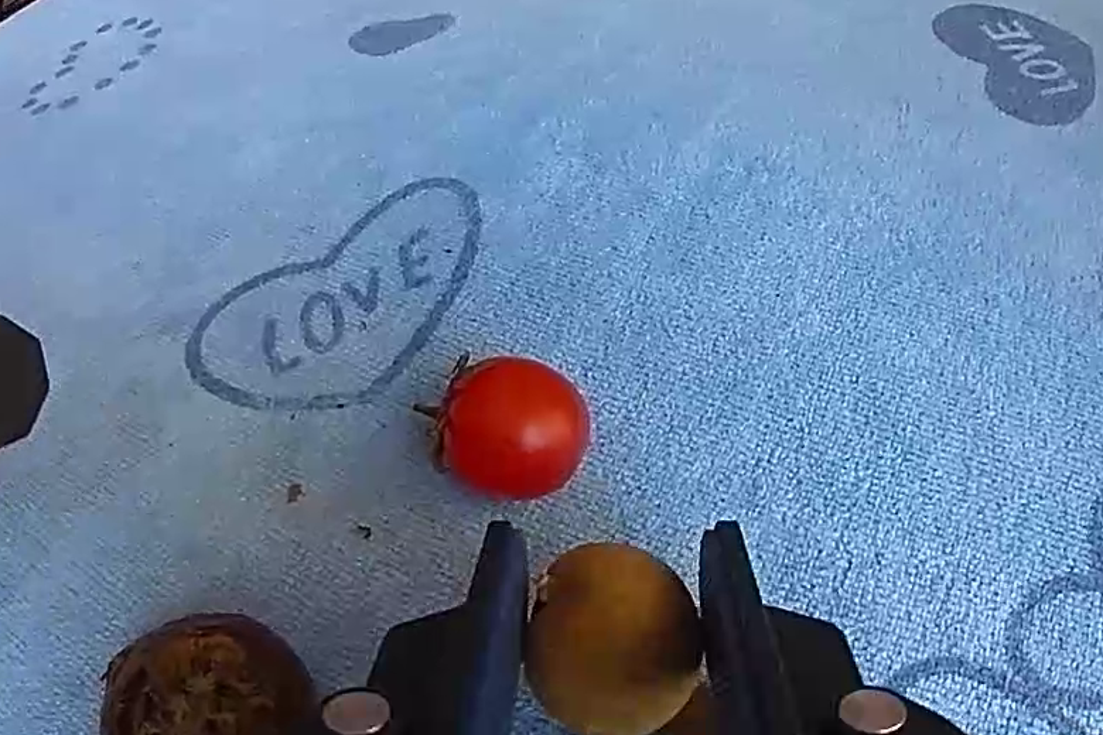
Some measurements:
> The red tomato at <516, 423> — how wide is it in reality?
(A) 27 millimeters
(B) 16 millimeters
(A)
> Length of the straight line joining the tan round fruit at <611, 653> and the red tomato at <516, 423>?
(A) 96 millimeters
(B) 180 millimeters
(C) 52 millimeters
(C)
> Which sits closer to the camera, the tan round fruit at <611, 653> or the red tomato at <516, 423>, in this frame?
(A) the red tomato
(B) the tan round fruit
(B)
